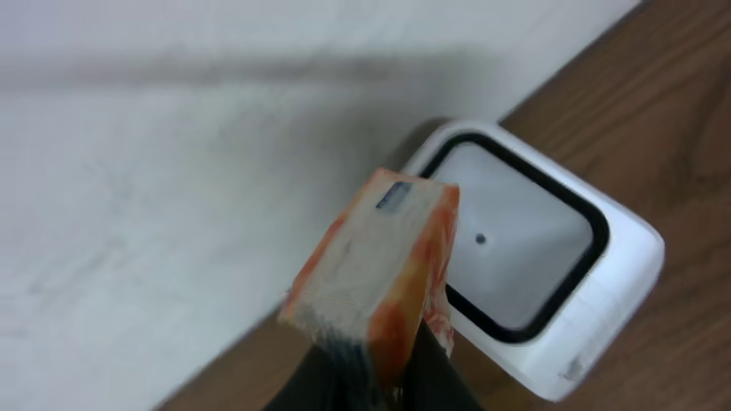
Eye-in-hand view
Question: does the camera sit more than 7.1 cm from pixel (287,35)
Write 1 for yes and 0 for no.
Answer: 1

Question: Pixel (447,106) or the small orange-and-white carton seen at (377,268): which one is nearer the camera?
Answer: It looks like the small orange-and-white carton seen at (377,268) is nearer.

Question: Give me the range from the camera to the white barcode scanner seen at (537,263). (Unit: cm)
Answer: The camera is 16.5 cm from the white barcode scanner seen at (537,263).

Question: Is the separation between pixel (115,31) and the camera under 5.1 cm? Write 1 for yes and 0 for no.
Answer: 0

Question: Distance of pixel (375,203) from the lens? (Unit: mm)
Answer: That's 93 mm.

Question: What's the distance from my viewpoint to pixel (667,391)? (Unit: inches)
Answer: I'd say 7.2 in.

